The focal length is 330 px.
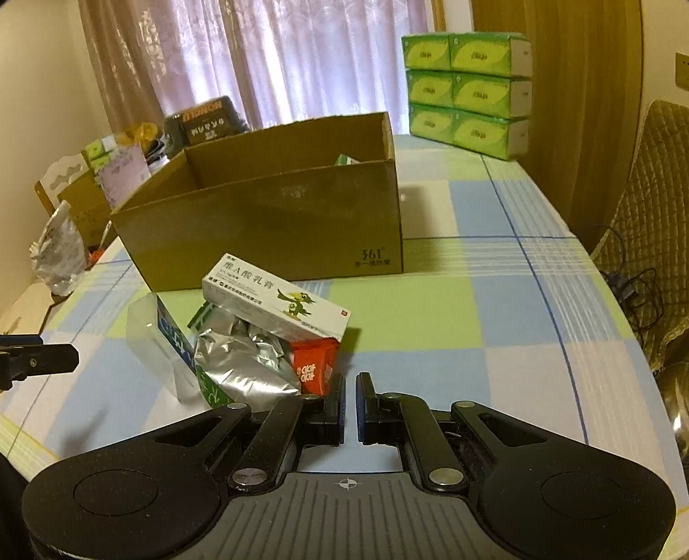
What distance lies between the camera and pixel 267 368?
0.856ft

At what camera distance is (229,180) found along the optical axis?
0.577 metres

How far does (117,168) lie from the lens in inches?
49.37

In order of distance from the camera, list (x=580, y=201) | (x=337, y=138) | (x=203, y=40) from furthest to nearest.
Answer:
1. (x=203, y=40)
2. (x=580, y=201)
3. (x=337, y=138)

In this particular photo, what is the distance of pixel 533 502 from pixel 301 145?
0.568 meters

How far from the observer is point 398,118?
1.211 metres

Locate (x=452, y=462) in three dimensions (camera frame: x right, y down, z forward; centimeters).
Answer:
(2.5, 4.1, 6.6)

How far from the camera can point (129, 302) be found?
0.449 meters

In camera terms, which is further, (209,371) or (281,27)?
(281,27)

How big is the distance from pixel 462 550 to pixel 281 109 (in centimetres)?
173.2

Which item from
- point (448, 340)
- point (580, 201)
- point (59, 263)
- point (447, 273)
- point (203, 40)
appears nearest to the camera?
point (448, 340)

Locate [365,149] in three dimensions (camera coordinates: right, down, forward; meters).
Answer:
(0.036, -0.223, 0.541)

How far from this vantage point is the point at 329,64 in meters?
1.170

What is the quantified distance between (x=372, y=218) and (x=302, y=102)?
127.9 cm

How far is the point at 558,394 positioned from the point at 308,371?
0.227 metres

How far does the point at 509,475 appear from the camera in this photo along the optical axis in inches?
2.26

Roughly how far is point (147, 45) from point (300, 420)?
2173 mm

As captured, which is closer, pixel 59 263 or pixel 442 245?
pixel 442 245

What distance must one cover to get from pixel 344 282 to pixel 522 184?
40.6 centimetres

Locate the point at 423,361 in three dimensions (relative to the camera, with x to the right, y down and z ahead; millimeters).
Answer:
(74, 76, 302)

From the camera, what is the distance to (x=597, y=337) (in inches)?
10.94

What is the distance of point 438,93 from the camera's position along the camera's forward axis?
676 millimetres

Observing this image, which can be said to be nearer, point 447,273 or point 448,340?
point 448,340
